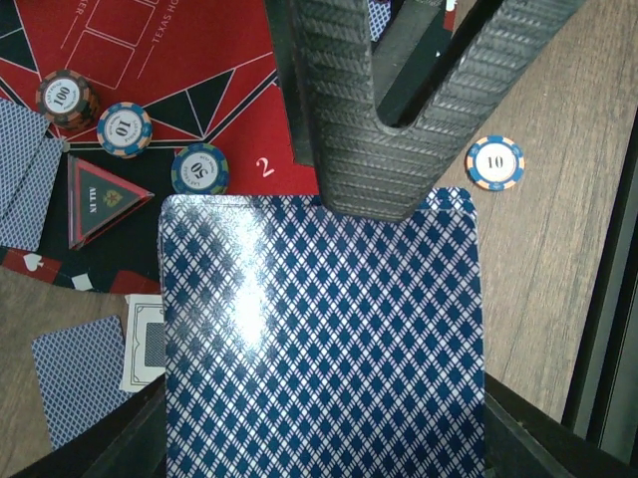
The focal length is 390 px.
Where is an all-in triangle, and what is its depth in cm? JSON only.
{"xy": [103, 198], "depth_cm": 28.1}
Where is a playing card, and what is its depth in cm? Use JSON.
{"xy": [23, 219], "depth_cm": 28.7}
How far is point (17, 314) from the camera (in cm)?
28.4
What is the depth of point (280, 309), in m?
0.073
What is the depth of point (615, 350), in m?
0.262
